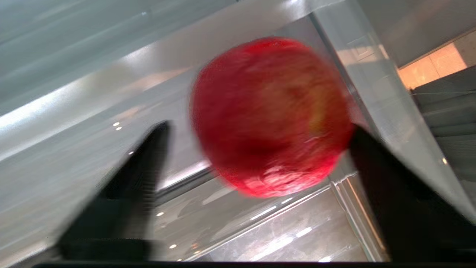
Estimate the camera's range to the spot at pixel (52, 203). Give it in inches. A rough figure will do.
7
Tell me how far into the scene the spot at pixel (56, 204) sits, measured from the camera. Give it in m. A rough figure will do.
0.17
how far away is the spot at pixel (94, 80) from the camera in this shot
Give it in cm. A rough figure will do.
10
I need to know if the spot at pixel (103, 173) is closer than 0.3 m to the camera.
yep
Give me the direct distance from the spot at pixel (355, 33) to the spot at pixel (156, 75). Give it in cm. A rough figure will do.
10
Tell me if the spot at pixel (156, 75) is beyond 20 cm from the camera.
nope
